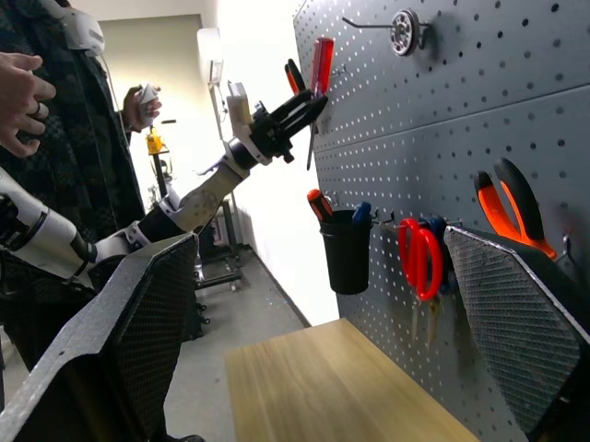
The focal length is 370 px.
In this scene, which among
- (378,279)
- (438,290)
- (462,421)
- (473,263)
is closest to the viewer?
(473,263)

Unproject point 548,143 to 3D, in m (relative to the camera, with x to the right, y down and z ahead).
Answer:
(0.197, -0.060, 0.279)

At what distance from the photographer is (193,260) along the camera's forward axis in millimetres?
98

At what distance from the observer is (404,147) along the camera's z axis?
0.466m

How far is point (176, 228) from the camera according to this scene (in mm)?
471

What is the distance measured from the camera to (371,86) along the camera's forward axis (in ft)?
1.676

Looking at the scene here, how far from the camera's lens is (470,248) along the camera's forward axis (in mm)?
91

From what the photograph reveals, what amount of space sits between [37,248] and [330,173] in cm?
51.1

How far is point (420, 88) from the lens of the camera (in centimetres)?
41.1

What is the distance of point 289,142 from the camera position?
18.78 inches

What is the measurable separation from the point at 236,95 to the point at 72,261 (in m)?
0.280

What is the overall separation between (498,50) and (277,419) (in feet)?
1.777

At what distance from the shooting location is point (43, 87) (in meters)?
0.448

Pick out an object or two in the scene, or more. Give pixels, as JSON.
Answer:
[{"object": "person", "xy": [56, 139]}]

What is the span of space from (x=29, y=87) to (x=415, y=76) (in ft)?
1.498

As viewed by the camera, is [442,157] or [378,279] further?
[378,279]

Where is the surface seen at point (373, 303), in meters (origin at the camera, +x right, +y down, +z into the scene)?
(0.149, 0.153, 0.667)

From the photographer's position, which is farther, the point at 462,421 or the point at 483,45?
the point at 462,421
